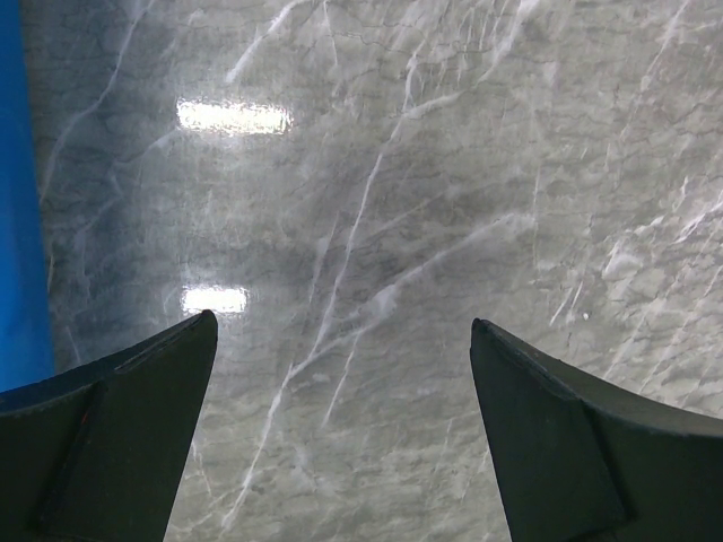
Weighing the spot at pixel 368,265 against the spot at pixel 684,497 for camera distance, the nearer is the spot at pixel 684,497.
Measured point to point, the spot at pixel 368,265 and the spot at pixel 684,497 are 182mm apart.
From the camera's viewpoint, the farther of the spot at pixel 53,478 and the spot at pixel 393,28 is the spot at pixel 393,28.
